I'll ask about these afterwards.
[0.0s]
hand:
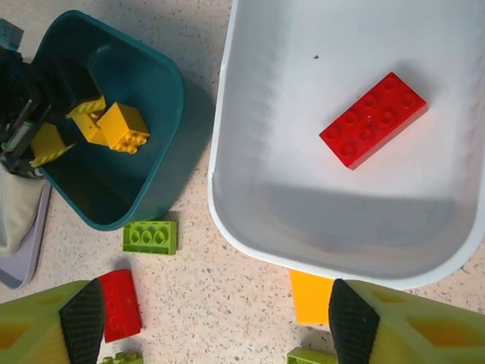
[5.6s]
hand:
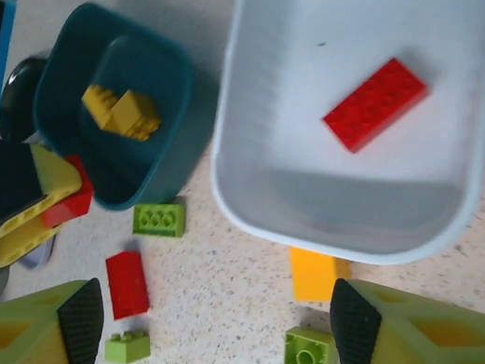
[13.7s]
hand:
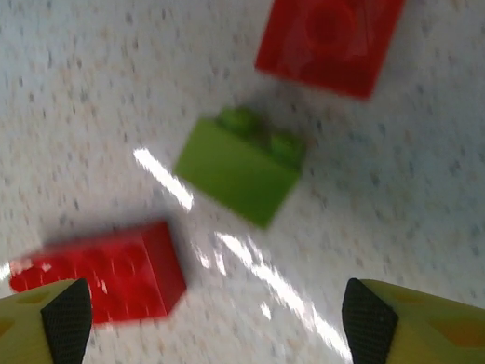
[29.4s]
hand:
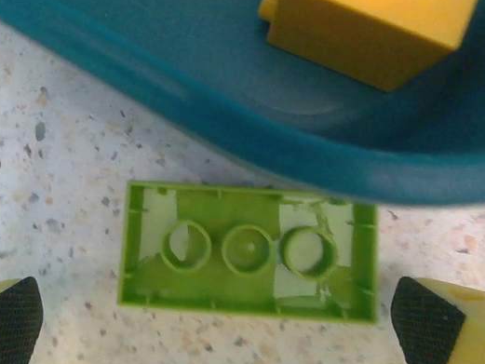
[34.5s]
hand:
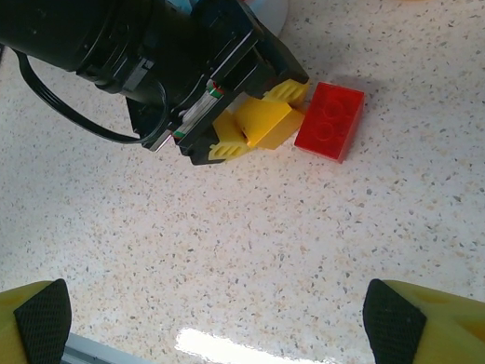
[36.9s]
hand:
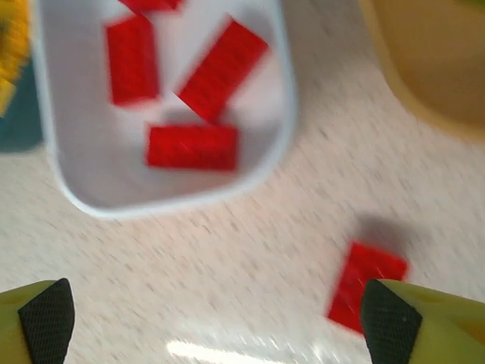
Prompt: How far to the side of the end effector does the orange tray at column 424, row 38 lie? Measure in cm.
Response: right 11.9

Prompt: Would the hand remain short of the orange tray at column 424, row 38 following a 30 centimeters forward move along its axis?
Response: no

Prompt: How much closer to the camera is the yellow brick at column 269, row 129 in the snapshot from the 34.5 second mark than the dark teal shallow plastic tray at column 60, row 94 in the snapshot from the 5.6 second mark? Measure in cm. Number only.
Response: 20.7

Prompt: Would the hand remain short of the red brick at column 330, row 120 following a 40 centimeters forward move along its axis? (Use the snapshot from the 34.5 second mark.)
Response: no

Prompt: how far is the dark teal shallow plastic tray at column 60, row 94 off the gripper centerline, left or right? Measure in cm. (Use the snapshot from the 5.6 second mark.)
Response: left 19.4

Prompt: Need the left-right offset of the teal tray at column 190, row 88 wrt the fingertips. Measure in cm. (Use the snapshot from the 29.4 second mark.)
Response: left 0.4

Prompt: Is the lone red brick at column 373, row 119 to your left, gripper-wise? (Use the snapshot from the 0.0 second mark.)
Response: no

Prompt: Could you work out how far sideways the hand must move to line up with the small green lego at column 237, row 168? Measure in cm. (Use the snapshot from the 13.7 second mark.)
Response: right 0.6

